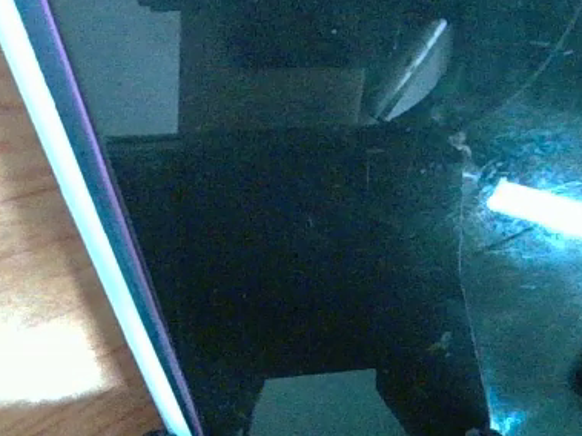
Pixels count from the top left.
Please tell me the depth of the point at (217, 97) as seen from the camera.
0.073m
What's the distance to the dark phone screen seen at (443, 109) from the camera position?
0.076m
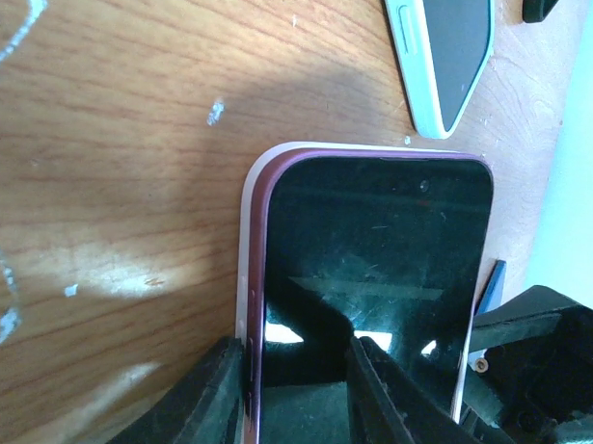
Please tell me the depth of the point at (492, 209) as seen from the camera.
0.328m
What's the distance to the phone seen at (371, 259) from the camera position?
0.091m
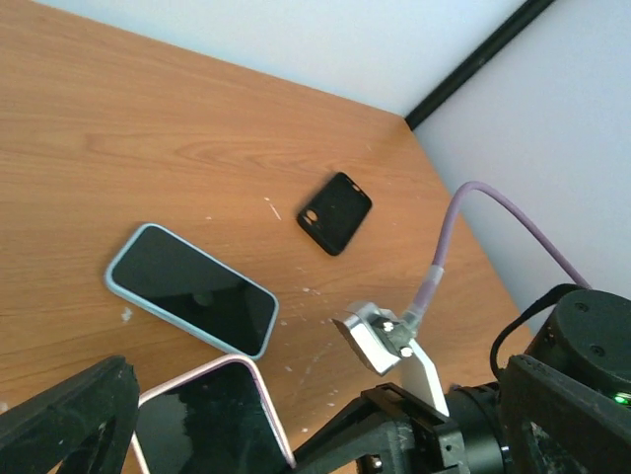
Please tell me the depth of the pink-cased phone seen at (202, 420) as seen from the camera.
0.223m
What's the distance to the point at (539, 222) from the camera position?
0.736m
